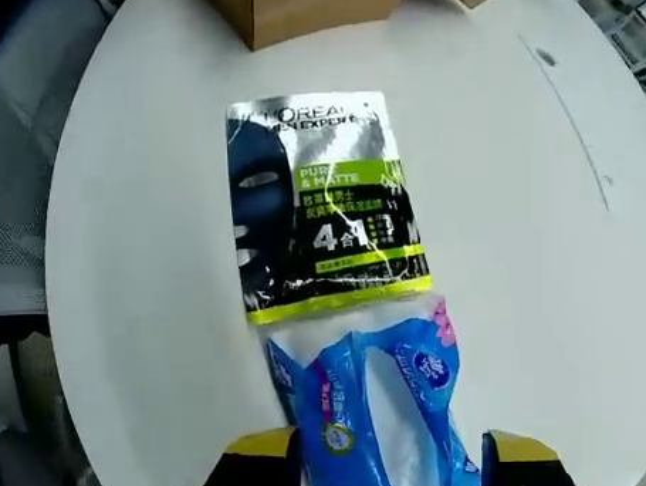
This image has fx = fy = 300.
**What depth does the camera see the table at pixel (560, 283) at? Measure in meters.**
It's roughly 0.203 m from the lens.

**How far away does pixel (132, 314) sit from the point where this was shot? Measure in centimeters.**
16.8 cm or so.

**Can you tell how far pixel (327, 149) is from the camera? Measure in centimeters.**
I'd say 20.1 cm.

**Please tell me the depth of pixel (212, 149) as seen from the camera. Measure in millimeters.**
The depth is 200 mm.

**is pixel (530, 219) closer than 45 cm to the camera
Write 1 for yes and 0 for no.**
1

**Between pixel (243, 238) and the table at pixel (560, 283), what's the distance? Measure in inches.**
Roughly 10.2 in in a straight line.

